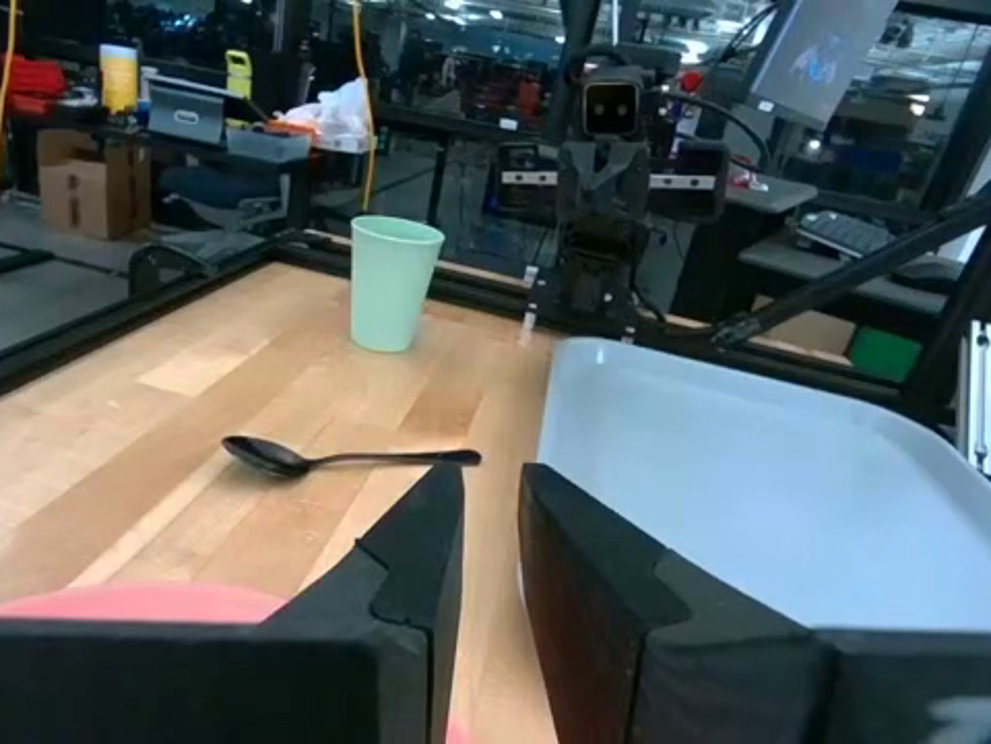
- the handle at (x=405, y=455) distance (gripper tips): 34 cm
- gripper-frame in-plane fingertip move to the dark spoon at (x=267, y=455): 11 cm to the left / 12 cm down
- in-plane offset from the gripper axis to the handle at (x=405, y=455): 3 cm to the left / 15 cm down
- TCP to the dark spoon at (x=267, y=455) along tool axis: 26 cm
